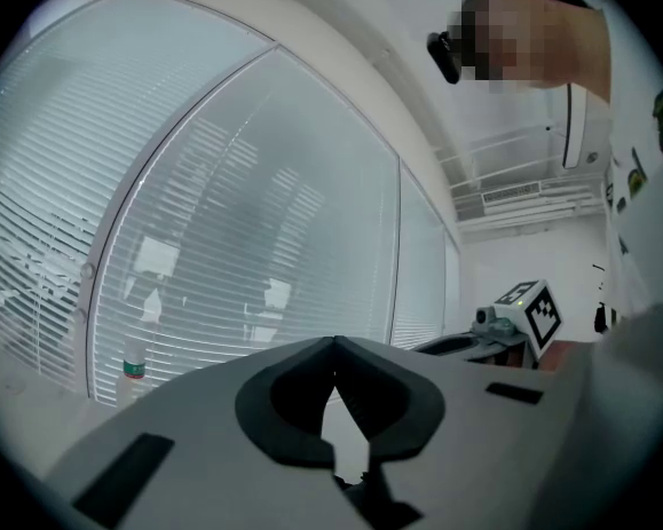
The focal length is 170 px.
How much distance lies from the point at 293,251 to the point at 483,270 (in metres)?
3.271

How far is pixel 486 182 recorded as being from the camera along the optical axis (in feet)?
7.011

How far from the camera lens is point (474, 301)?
230.7 cm

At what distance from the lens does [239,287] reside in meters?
0.431

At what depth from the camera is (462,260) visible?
8.711ft

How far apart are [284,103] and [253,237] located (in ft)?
1.986

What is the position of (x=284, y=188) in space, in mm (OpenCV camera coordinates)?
(-159, -258, 541)

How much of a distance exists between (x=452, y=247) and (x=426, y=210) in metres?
1.120

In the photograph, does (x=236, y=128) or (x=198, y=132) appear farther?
(x=236, y=128)

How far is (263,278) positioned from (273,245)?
103 mm

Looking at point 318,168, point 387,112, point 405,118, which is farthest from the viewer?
point 405,118

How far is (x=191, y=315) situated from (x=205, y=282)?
0.088 m

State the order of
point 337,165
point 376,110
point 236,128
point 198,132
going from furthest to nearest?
point 376,110, point 337,165, point 236,128, point 198,132

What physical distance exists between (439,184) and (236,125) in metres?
2.500

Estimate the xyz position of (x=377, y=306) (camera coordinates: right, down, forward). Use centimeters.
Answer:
(22.1, 20.1, 81.0)

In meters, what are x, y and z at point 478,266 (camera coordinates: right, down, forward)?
(2.542, 0.040, 2.454)

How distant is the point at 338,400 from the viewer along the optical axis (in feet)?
1.918

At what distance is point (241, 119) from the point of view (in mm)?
436

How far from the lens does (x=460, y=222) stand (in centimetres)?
256.1

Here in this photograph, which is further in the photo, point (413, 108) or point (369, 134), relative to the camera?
point (413, 108)

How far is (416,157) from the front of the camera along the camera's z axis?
4.913 feet

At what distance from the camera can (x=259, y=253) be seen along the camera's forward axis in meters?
0.475

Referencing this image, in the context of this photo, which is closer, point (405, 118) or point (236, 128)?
point (236, 128)
